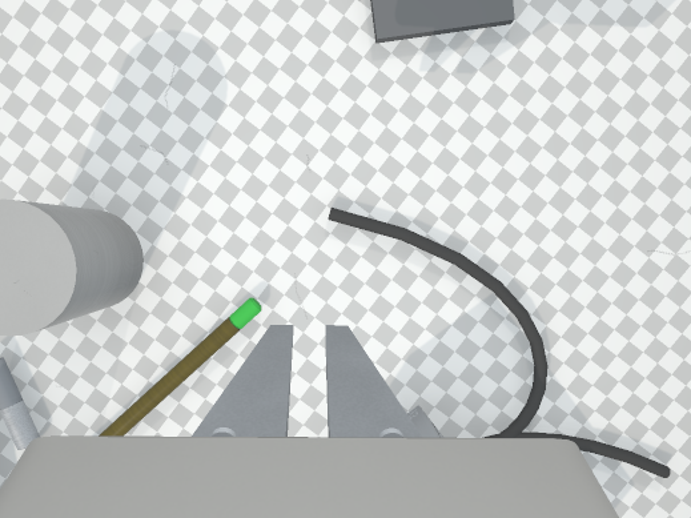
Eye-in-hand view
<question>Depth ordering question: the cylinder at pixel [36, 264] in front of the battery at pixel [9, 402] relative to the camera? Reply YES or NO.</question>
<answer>YES</answer>
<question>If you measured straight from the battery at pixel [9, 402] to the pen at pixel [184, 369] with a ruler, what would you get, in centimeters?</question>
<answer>roughly 8.4 centimeters</answer>
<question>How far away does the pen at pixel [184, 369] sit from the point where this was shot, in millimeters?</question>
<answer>Depth: 230 millimeters.</answer>
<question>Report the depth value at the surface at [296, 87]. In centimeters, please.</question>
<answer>23.5 centimeters or so.</answer>
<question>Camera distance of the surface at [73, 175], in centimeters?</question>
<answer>23.2 centimeters, roughly.</answer>
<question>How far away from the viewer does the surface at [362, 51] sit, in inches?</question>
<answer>The surface at [362, 51] sits about 9.3 inches away.</answer>
